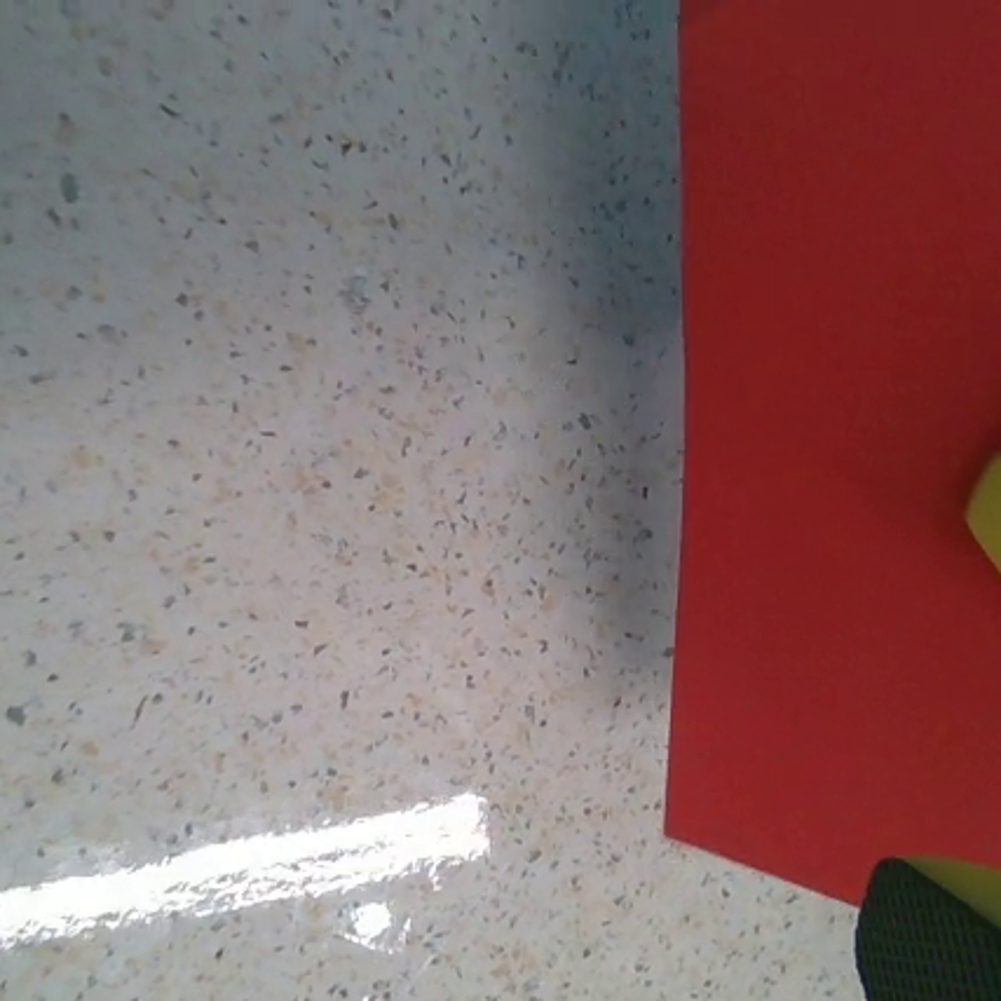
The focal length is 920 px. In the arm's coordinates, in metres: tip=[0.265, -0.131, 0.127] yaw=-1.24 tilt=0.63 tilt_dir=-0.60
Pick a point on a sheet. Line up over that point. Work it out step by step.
Sheet: pixel (901, 423)
Where the gripper would land: (144, 670)
Offset right in the image: about 0.119 m
Offset up in the image: about 0.051 m
Image right, in the arm's axes = (cos(yaw), sin(yaw)) = (cos(-1.24), sin(-1.24)) = (0.325, -0.946)
Image up, in the arm's axes = (-sin(yaw), cos(yaw)) = (0.946, 0.325)
Move = offset right * image right + offset up * image up = 0.119 * (0.325, -0.946) + 0.051 * (0.946, 0.325) = (0.087, -0.096) m
New position = tip + move = (0.265, -0.131) + (0.087, -0.096) = (0.352, -0.227) m
Length of the move = sqrt(0.087^2 + (-0.096)^2) = 0.130 m
Lined up to begin with (within 0.02 m)? 0.130 >= 0.02, so no
